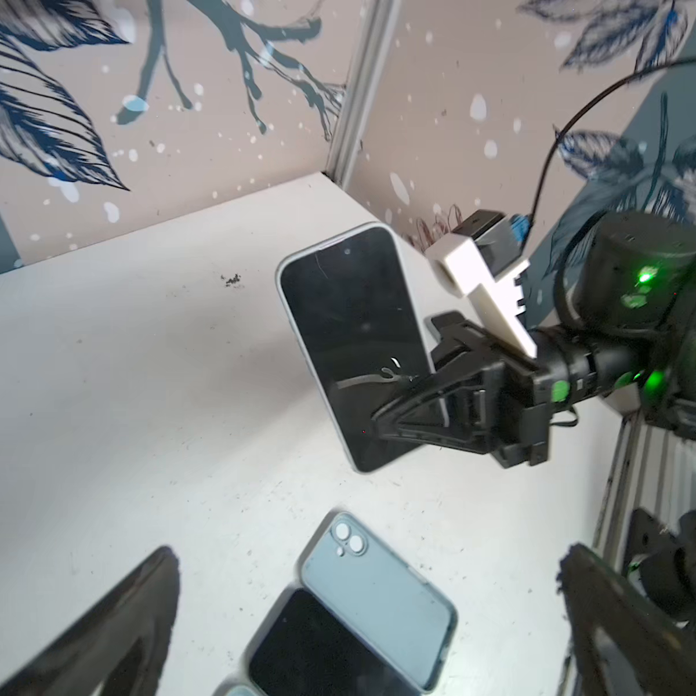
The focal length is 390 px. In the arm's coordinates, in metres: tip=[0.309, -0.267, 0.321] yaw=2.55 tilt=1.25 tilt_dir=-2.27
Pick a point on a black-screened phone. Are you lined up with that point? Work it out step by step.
Black-screened phone: pixel (310, 658)
Going straight down, the gripper lands at: (239, 688)
Gap right in the picture ≈ 0.052 m
Gap up in the picture ≈ 0.017 m
Picture right, in the arm's axes = (cos(yaw), sin(yaw)) = (cos(2.55), sin(2.55)) = (-0.830, 0.558)
Picture up, in the arm's axes = (-sin(yaw), cos(yaw)) = (-0.558, -0.830)
Move = gap right · picture right + gap up · picture up = 0.052 · (-0.830, 0.558) + 0.017 · (-0.558, -0.830) = (-0.053, 0.015) m
Goal = tip + move = (0.309, -0.267) + (-0.053, 0.015) = (0.256, -0.252) m
Distance to move = √((-0.053)² + 0.015²) = 0.055 m
Lined up (within 0.02 m)? 0.055 ≥ 0.02, so no
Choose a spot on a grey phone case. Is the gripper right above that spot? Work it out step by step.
Grey phone case: pixel (368, 586)
Going straight down, the gripper lands at: (239, 688)
Gap right in the picture ≈ 0.104 m
Gap up in the picture ≈ 0.071 m
Picture right, in the arm's axes = (cos(yaw), sin(yaw)) = (cos(2.55), sin(2.55)) = (-0.830, 0.558)
Picture up, in the arm's axes = (-sin(yaw), cos(yaw)) = (-0.558, -0.830)
Move = gap right · picture right + gap up · picture up = 0.104 · (-0.830, 0.558) + 0.071 · (-0.558, -0.830) = (-0.126, -0.001) m
Goal = tip + move = (0.309, -0.267) + (-0.126, -0.001) = (0.183, -0.268) m
Distance to move = √((-0.126)² + (-0.001)²) = 0.126 m
Lined up (within 0.02 m)? 0.126 ≥ 0.02, so no
